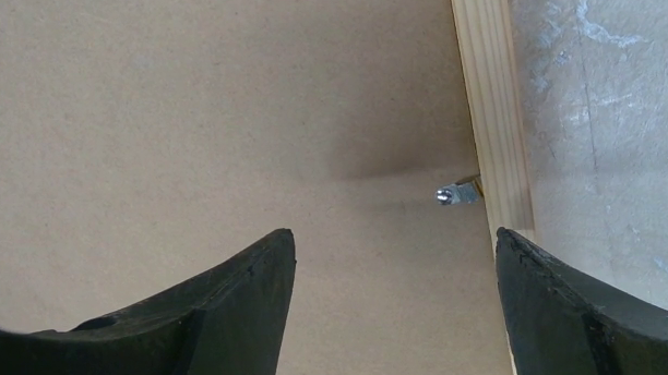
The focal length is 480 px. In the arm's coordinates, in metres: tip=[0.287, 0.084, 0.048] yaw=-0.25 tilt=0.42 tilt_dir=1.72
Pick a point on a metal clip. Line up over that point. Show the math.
Metal clip: at (461, 192)
Spot straight below the gripper: (408, 197)
Error right in the picture ≈ 0.019 m
Error up in the picture ≈ 0.005 m
Picture right, in the arm's axes = (cos(yaw), sin(yaw)) = (cos(-0.25), sin(-0.25)) = (0.969, -0.247)
Picture up, in the arm's axes = (-sin(yaw), cos(yaw)) = (0.247, 0.969)
Move = error right * picture right + error up * picture up = 0.019 * (0.969, -0.247) + 0.005 * (0.247, 0.969) = (0.020, 0.000) m
Goal = tip + move = (0.287, 0.084) + (0.020, 0.000) = (0.307, 0.084) m
Length of the move = sqrt(0.020^2 + 0.000^2) = 0.02000 m
Already lined up (within 0.02 m)? 0.02000 >= 0.02, so no
